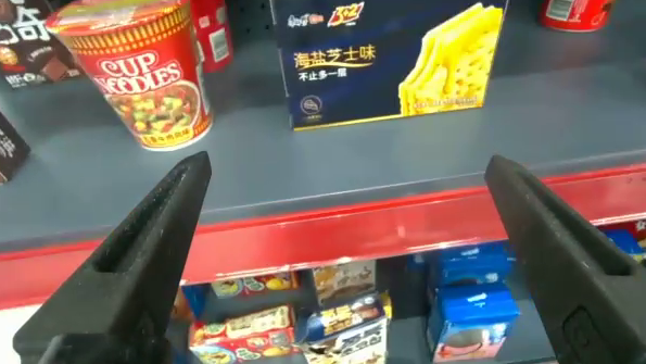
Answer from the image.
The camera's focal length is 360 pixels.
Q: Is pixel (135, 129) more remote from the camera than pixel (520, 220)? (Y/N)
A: Y
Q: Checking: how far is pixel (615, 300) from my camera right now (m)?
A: 0.071
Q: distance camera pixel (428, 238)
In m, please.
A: 0.258
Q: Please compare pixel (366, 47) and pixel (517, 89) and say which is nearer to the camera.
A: pixel (366, 47)
